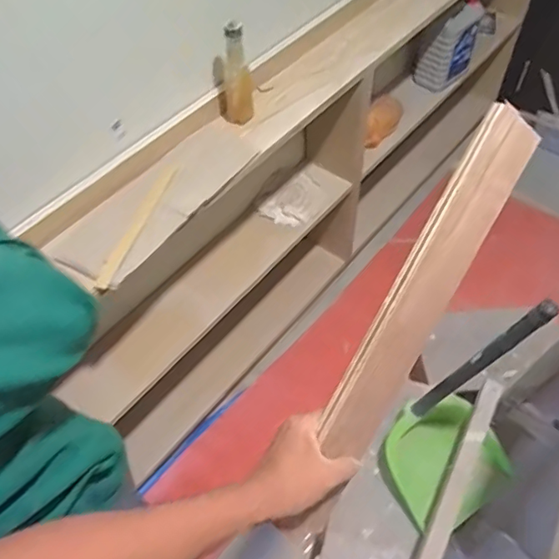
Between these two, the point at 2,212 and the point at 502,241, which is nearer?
the point at 2,212

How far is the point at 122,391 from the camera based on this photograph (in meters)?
1.12

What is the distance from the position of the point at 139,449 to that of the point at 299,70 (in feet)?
3.44

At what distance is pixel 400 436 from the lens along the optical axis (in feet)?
4.04

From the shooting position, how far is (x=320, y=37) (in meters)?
1.16

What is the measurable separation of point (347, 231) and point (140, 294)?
741 millimetres

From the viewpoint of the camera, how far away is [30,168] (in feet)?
2.76

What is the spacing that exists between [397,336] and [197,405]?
3.633 ft

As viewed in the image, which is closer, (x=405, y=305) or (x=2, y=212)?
(x=405, y=305)

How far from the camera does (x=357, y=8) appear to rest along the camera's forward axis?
120.3cm

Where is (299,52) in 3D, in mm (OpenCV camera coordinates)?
(45, -496, 1149)

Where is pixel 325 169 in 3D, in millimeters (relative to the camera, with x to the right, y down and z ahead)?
(128, -304, 1457)

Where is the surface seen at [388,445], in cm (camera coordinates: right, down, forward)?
(25.7, 39.1, 124.1)

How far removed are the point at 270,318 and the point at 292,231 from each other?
0.35 meters

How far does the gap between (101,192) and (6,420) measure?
2.026 feet

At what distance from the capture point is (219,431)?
65.18 inches

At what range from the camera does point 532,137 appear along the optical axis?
0.50 meters

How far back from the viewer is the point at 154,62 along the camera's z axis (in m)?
0.91

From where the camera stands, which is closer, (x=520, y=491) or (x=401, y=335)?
(x=401, y=335)

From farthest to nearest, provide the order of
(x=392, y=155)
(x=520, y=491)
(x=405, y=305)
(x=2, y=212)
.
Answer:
1. (x=392, y=155)
2. (x=520, y=491)
3. (x=2, y=212)
4. (x=405, y=305)

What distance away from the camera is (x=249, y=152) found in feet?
3.27

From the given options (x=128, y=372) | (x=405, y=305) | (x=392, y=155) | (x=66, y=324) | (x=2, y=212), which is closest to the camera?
(x=66, y=324)

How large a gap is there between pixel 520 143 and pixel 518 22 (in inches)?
67.97
